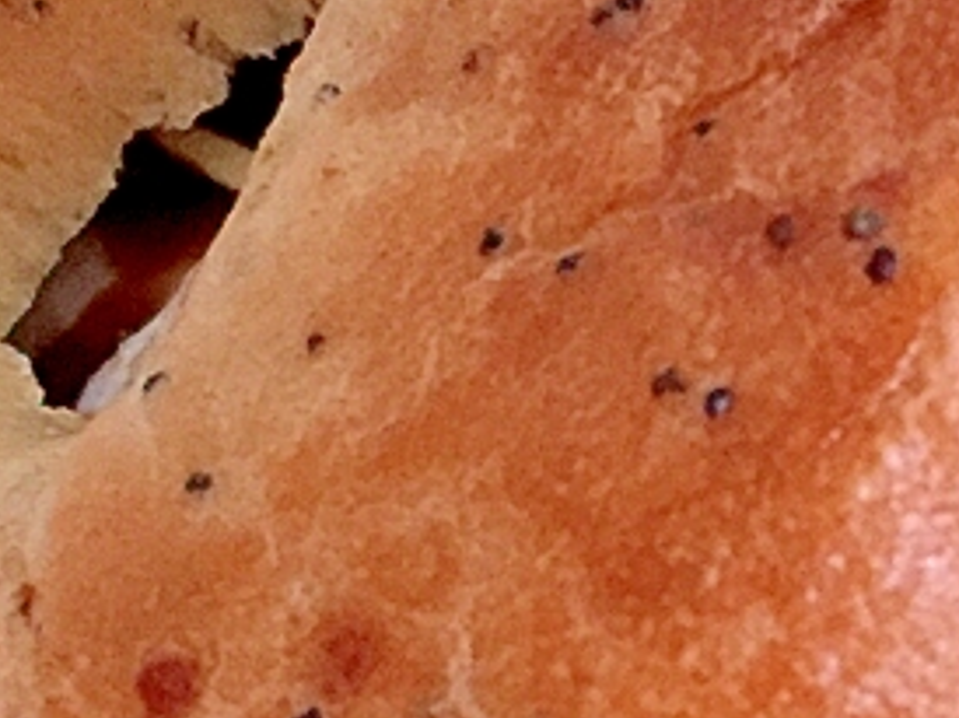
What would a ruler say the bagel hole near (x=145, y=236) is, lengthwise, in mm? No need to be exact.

19mm

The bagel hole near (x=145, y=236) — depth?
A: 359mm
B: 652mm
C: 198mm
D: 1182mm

C: 198mm

